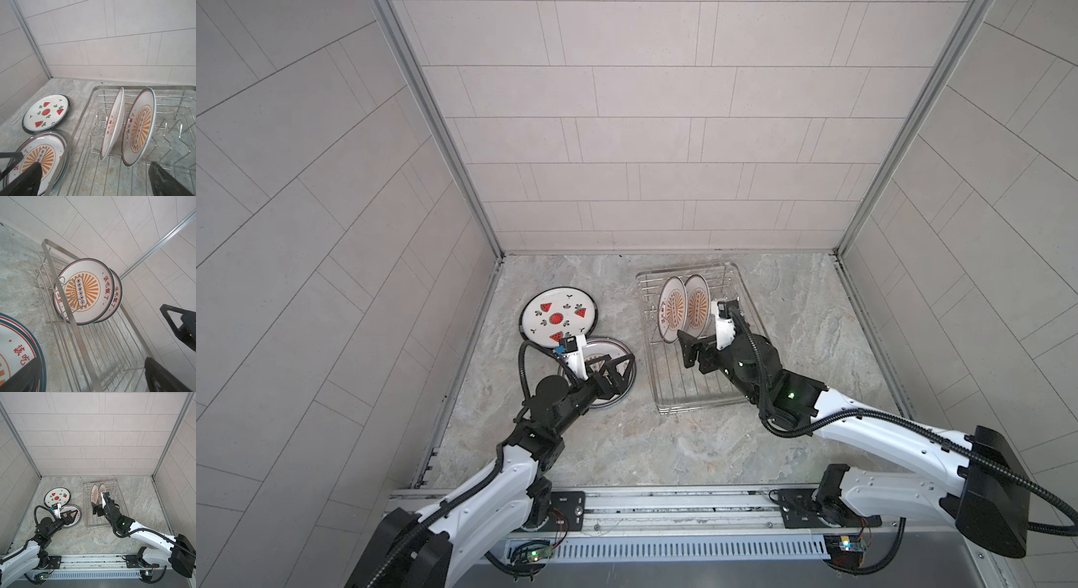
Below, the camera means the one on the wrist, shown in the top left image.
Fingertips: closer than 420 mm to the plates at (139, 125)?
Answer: yep
